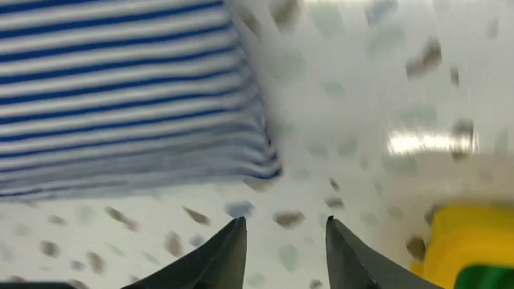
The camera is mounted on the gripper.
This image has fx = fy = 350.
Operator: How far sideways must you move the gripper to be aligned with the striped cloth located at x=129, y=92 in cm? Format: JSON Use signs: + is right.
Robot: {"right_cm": -9.0}
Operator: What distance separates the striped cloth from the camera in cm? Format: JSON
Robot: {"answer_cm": 19.7}
